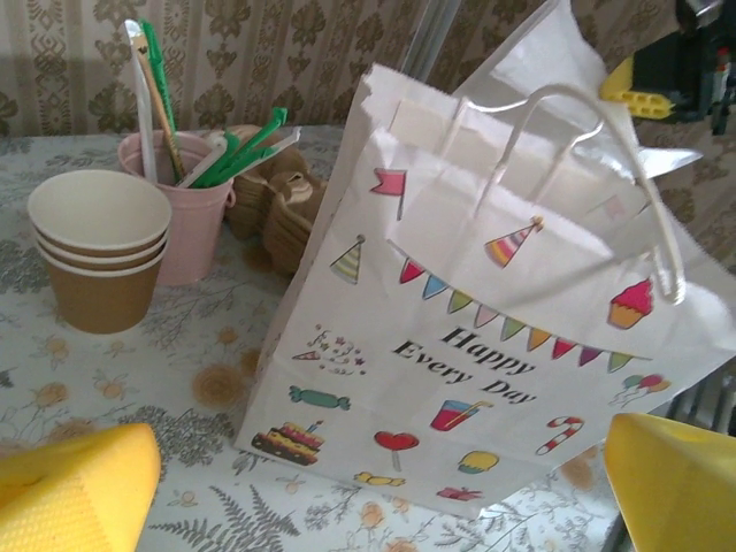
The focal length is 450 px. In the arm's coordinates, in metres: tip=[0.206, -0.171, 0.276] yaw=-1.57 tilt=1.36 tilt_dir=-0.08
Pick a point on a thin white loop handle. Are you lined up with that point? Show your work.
Thin white loop handle: at (673, 286)
Spot straight below the gripper: below the picture
Error right in the picture ≈ 0.147 m
Error up in the picture ≈ 0.109 m
Picture right, in the arm's axes = (cos(yaw), sin(yaw)) = (cos(-1.57), sin(-1.57)) = (0.001, -1.000)
Picture up, in the arm's axes = (-sin(yaw), cos(yaw)) = (1.000, 0.001)
Move = error right × picture right + error up × picture up = 0.147 × (0.001, -1.000) + 0.109 × (1.000, 0.001) = (0.109, -0.147) m
Target = tip + move = (0.206, -0.171) + (0.109, -0.147) = (0.315, -0.318) m
Distance to move = √(0.109² + (-0.147)²) = 0.183 m
Lined up (within 0.02 m)? 0.183 ≥ 0.02, so no
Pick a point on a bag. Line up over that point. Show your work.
Bag: at (461, 336)
Spot straight below the gripper: below the picture
Error right in the picture ≈ 0.070 m
Error up in the picture ≈ 0.111 m
Picture right, in the arm's axes = (cos(yaw), sin(yaw)) = (cos(-1.57), sin(-1.57)) = (0.001, -1.000)
Picture up, in the arm's axes = (-sin(yaw), cos(yaw)) = (1.000, 0.001)
Move = error right × picture right + error up × picture up = 0.070 × (0.001, -1.000) + 0.111 × (1.000, 0.001) = (0.111, -0.070) m
Target = tip + move = (0.206, -0.171) + (0.111, -0.070) = (0.317, -0.241) m
Distance to move = √(0.111² + (-0.070)²) = 0.131 m
Lined up before the move (within 0.02 m)? 0.131 ≥ 0.02, so no
